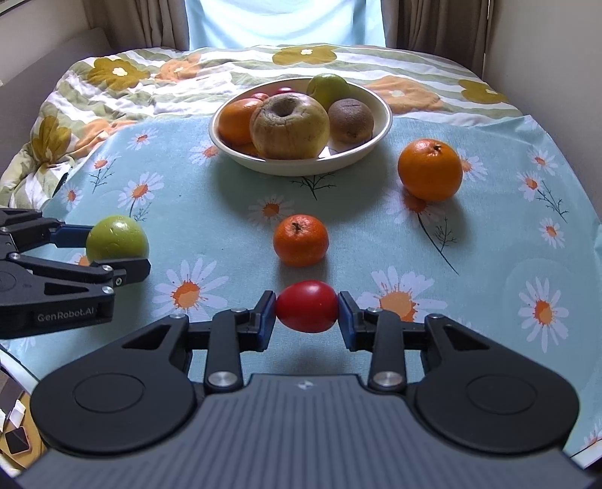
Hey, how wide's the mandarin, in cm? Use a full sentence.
Measured across, the mandarin comes to 3.9 centimetres.

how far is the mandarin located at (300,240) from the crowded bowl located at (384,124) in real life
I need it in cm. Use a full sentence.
Measured in 3D, the distance from the crowded bowl to the mandarin is 16.3 centimetres.

